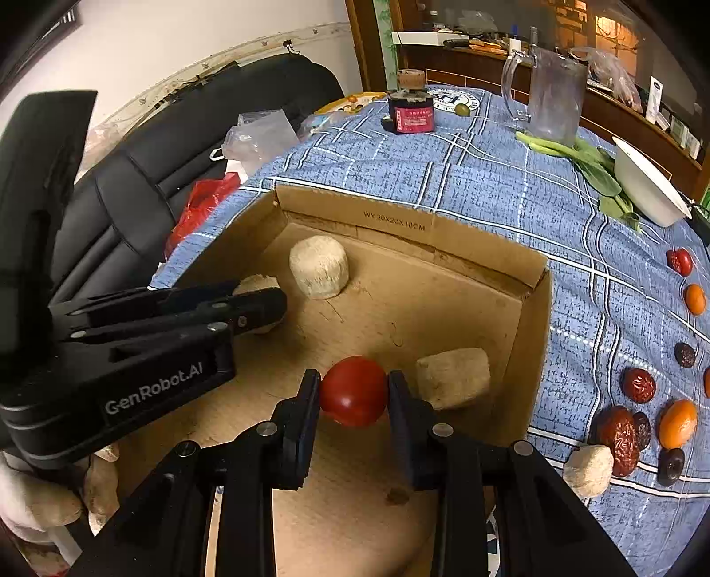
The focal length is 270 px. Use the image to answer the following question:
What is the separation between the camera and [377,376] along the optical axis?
112 millimetres

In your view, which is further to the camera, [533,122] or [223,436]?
[533,122]

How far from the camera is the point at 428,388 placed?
11.4cm

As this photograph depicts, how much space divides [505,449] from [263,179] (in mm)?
298

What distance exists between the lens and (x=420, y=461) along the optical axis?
2.70 inches

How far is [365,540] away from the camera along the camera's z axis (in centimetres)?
9.5

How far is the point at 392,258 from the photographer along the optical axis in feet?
0.598

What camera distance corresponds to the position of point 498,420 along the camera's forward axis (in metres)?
0.111

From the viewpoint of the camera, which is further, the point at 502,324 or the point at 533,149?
the point at 533,149

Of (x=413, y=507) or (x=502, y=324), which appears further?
(x=502, y=324)

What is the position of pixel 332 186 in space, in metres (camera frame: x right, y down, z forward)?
(-0.016, -0.107, 0.228)

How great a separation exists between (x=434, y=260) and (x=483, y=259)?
0.115 feet

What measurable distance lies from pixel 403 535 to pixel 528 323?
129 mm

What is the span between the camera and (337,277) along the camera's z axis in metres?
0.161

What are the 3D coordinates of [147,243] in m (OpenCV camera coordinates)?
(-0.678, -0.209, 0.704)

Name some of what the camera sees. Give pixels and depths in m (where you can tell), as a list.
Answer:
- clear glass mug (553,100)
- cork stopper (411,79): 0.226 m
- white bowl (646,187)
- red tomato (354,391): 0.107 m
- rounder pale fruit (318,266): 0.152 m
- loose pale fruit (588,471)

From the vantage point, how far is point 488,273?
15.2cm

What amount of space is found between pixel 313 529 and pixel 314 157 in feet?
1.035
